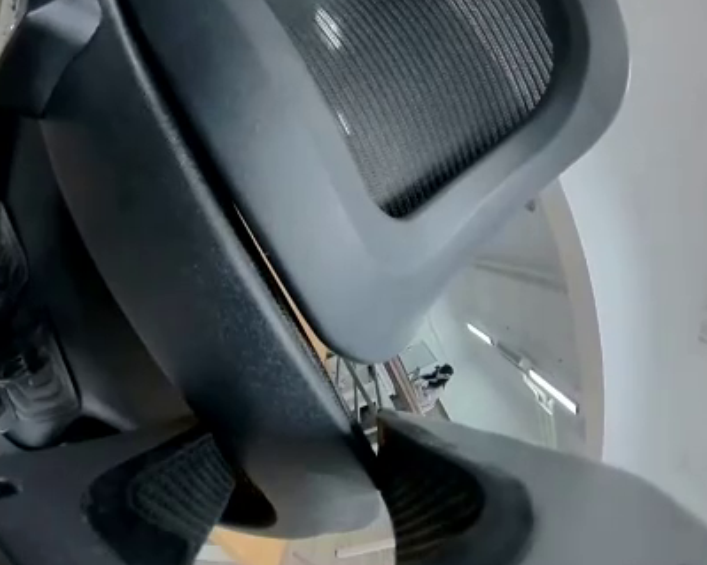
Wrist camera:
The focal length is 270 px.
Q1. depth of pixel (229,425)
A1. Maybe 6.6 cm.

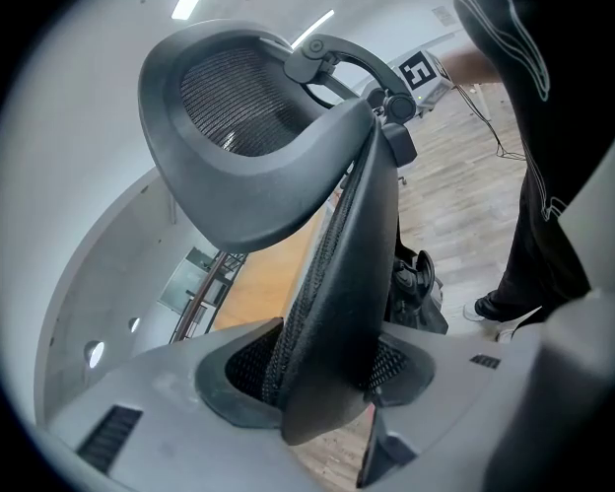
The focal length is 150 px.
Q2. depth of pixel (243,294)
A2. Maybe 98.8 cm.

